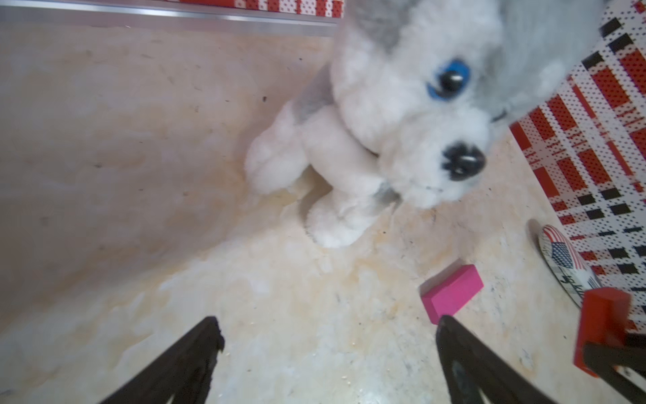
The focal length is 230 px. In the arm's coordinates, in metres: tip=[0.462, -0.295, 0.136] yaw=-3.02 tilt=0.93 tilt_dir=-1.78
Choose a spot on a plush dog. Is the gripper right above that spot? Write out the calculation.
Plush dog: at (438, 70)
Spot straight below the gripper: (271, 313)
Error right in the picture ~ 0.020 m
Error up in the picture ~ 0.085 m
Picture right, in the arm's axes = (cos(yaw), sin(yaw)) = (cos(-3.02), sin(-3.02)) = (-0.993, -0.121)
Picture up, in the arm's axes = (-sin(yaw), cos(yaw)) = (0.121, -0.993)
Move = error right * picture right + error up * picture up = 0.020 * (-0.993, -0.121) + 0.085 * (0.121, -0.993) = (-0.010, -0.087) m
New position = tip + move = (0.462, -0.295) + (-0.010, -0.087) = (0.452, -0.382) m
Distance to move = sqrt((-0.010)**2 + (-0.087)**2) = 0.088 m
Lined up (within 0.02 m)? 0.088 >= 0.02, so no
